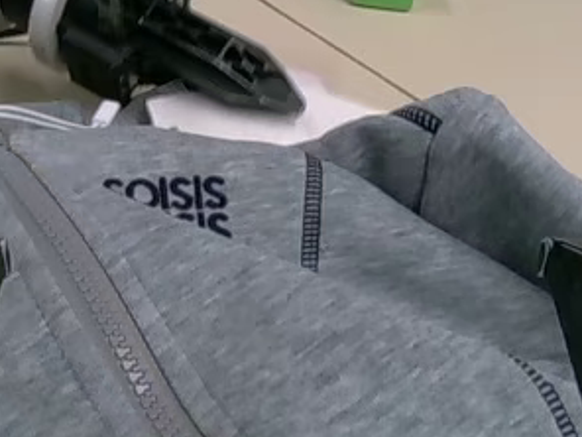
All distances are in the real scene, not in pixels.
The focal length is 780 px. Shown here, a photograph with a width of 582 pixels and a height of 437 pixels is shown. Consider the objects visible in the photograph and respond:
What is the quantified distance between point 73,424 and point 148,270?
48mm

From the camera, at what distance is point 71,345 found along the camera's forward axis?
17.7cm

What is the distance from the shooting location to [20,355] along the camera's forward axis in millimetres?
173

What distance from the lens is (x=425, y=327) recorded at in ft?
0.639

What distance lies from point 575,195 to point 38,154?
0.162 m

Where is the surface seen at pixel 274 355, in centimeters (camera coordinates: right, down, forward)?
(-0.4, 3.2, 18.2)

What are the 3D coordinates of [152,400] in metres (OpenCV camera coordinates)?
(-0.031, 0.041, 0.171)

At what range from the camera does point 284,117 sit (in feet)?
1.086

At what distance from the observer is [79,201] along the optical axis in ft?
0.711

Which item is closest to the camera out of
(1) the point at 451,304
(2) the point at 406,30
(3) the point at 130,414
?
(3) the point at 130,414

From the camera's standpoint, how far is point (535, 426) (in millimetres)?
178

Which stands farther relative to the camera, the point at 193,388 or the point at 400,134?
the point at 400,134

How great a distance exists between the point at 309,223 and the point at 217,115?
0.309 feet

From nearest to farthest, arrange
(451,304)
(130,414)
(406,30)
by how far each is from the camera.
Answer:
(130,414)
(451,304)
(406,30)

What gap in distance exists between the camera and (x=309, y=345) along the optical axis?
0.185m

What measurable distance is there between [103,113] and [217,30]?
0.195 ft

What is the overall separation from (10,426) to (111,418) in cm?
2.1

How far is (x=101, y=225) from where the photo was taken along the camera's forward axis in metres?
0.210

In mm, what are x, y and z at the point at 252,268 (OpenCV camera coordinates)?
(-10, 13, 204)

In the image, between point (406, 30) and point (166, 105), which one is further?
point (406, 30)

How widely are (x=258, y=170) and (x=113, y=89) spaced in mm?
101

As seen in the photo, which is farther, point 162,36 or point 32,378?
point 162,36

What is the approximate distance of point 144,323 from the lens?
0.607ft
